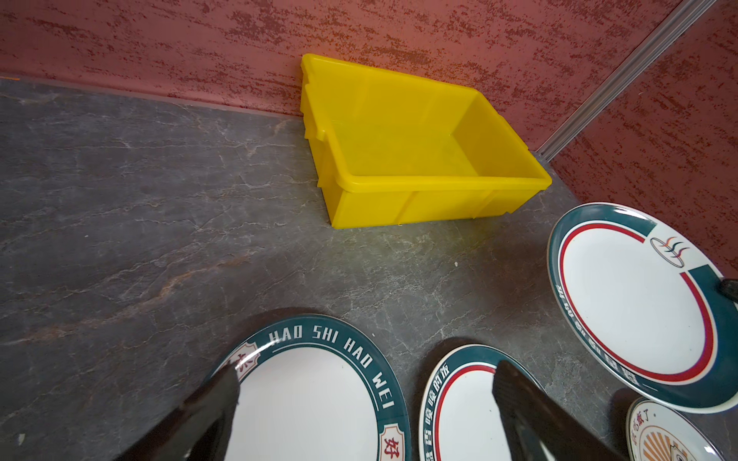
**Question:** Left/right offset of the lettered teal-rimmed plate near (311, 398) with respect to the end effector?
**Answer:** Just about 4.9 centimeters left.

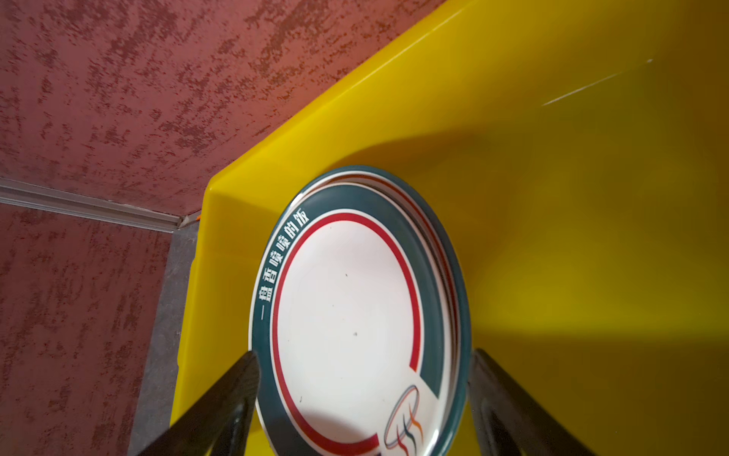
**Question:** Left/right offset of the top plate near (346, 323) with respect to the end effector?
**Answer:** Just about 1.0 centimeters left.

